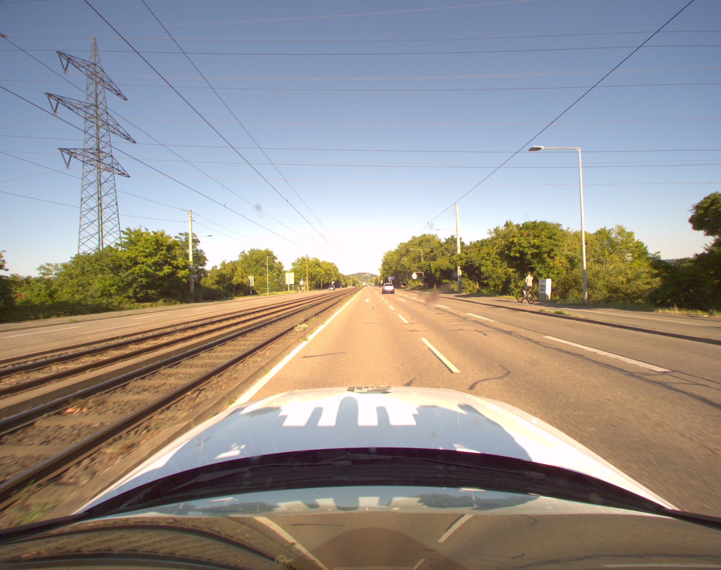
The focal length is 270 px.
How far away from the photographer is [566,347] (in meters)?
6.14

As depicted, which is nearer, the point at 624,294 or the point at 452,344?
the point at 452,344

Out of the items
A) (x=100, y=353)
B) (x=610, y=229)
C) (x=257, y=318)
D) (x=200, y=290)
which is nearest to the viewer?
(x=100, y=353)

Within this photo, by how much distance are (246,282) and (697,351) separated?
5082cm

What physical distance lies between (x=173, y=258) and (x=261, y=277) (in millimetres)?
49307

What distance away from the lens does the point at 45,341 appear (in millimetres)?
9316

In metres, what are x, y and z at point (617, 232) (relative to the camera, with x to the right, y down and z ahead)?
(37.36, -7.40, 40.06)

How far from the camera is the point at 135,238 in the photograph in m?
26.3

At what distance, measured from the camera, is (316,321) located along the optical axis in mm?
10922

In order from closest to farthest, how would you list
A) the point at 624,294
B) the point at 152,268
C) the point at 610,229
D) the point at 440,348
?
1. the point at 440,348
2. the point at 624,294
3. the point at 152,268
4. the point at 610,229

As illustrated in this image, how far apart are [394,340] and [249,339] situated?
4.67m

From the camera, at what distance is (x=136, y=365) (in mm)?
5777

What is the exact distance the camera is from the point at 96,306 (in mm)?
21557

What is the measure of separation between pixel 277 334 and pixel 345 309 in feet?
25.2

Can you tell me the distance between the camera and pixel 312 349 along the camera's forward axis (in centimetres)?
647

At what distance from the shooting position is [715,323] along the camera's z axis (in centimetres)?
778

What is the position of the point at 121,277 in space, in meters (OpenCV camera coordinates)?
(-22.00, -0.55, 24.28)

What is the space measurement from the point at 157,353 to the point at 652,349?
11.1 metres

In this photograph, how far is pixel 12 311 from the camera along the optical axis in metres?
16.5

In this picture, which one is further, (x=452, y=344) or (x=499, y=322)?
(x=499, y=322)

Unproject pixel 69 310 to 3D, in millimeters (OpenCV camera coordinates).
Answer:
(-21218, 1931, 19320)

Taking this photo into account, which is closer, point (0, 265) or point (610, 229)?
point (0, 265)

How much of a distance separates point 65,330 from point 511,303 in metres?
23.4
